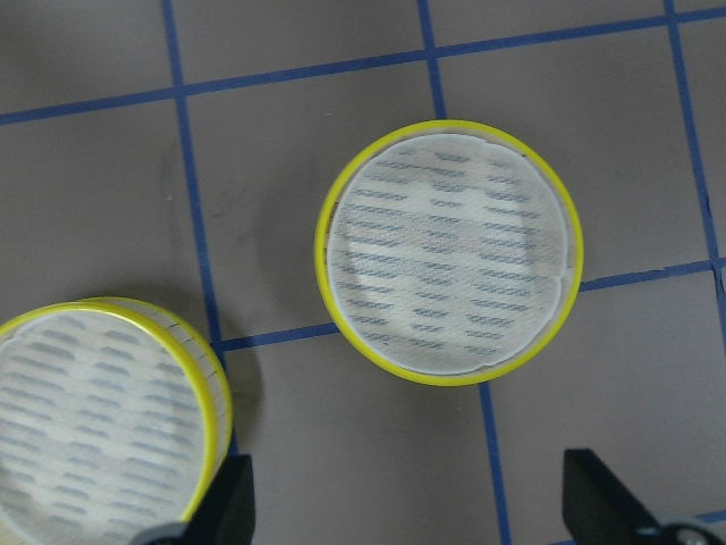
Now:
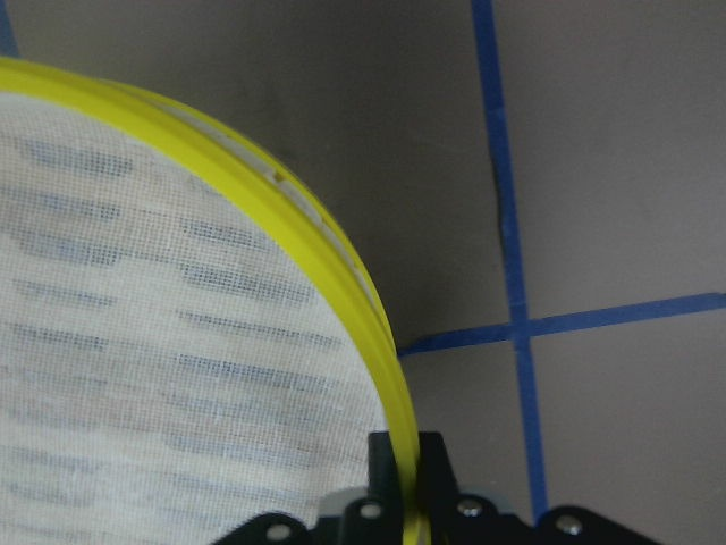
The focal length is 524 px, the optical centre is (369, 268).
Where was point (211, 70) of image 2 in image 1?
[296, 158]
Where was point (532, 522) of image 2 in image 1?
on the gripper
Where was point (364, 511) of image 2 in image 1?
on the gripper
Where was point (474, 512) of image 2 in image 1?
on the gripper
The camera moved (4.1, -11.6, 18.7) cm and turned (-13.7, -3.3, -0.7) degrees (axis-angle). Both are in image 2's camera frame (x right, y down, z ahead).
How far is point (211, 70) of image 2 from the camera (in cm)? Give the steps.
Same point in image 1: (296, 158)
Lens distortion: small
Corrected for the turn = (296, 158) rotated by (13.7, 3.3, 0.7) degrees = (324, 18)
Disparity in x = 324 - 211 = 113 px
Pixels from centre = 324 - 369 = -45 px
Depth = (focal length * move right - pixels from centre * move ahead) / disparity = (524 * 4.1 - (-45) * 18.7) / 113 = (2148.4 - (-841.5)) / 113 = 2989.9 / 113 = 26.5 cm
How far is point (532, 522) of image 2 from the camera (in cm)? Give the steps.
Same point in image 1: it moves with the camera, so can't triangulate
Depth: about 31.9 cm
